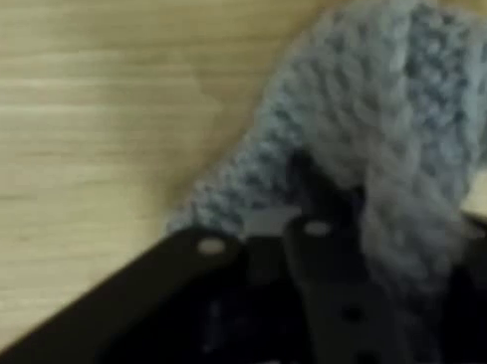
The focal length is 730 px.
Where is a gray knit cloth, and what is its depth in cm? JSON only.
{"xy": [405, 90], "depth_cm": 13.0}
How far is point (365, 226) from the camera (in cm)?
12.6
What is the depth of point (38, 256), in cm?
18.9
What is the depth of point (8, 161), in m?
0.17
